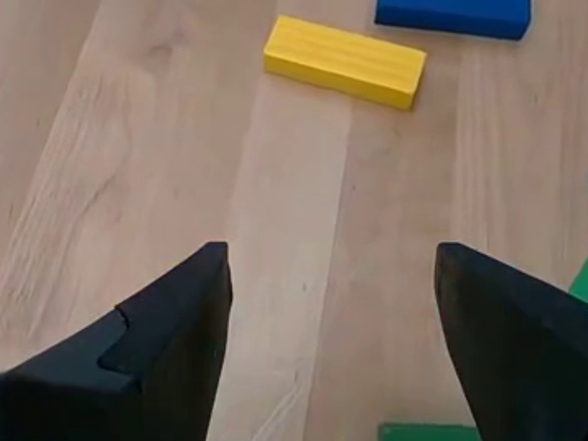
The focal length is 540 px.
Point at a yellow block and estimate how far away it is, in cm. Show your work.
Pixel: (335, 60)
Endpoints: (268, 42), (418, 81)
Size in the image = sqrt((418 - 268)^2 + (81 - 42)^2) = 155 px
Real size: about 7.1 cm
Depth = focal length * real size / size in the image = 540 * 7.1 / 155 = 24.7 cm
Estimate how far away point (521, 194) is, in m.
0.228
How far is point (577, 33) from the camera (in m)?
0.257
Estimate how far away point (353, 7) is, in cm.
27.0
